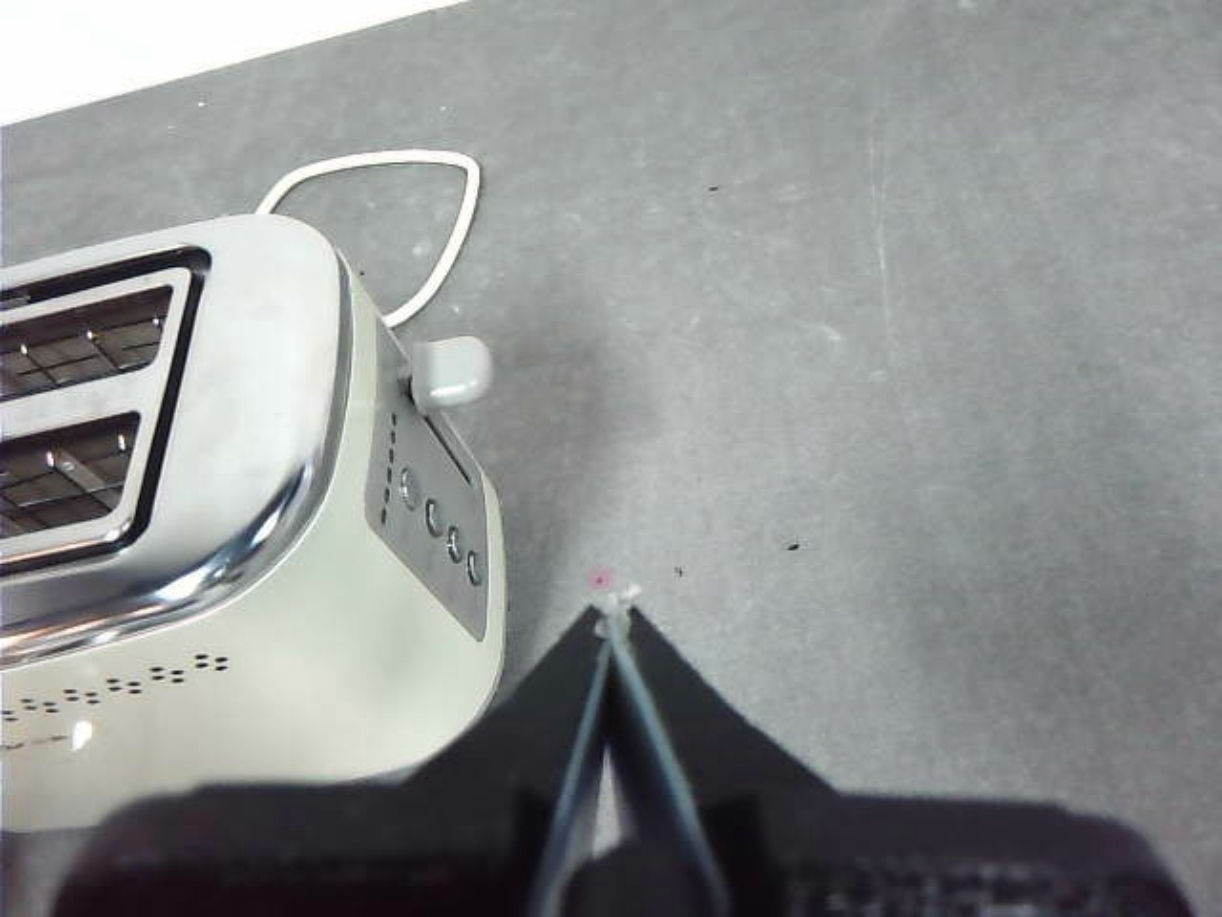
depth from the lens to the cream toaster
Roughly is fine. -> 22 cm
